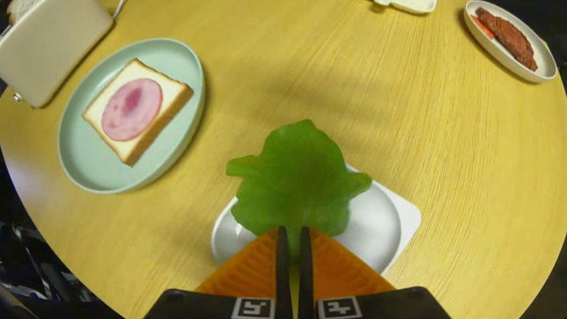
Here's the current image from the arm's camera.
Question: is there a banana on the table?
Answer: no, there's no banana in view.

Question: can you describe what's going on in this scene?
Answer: a gripper with orange fingers is at a leafy green over a white dish on a round wooden table. to the left, a slice of bread with a round pink slice on it sits on a pale green plate near a white toaster. a brownish-red piece of food lies in a pale dish at the top right.

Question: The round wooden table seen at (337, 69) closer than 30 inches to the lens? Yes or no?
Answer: Yes

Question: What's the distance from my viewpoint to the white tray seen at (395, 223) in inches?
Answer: The white tray seen at (395, 223) sits about 7.3 inches away.

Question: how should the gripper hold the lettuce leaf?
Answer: pinch it gently so it doesn't tear.

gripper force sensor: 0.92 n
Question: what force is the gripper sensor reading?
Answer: the gripper force sensor reads 0.92 n.

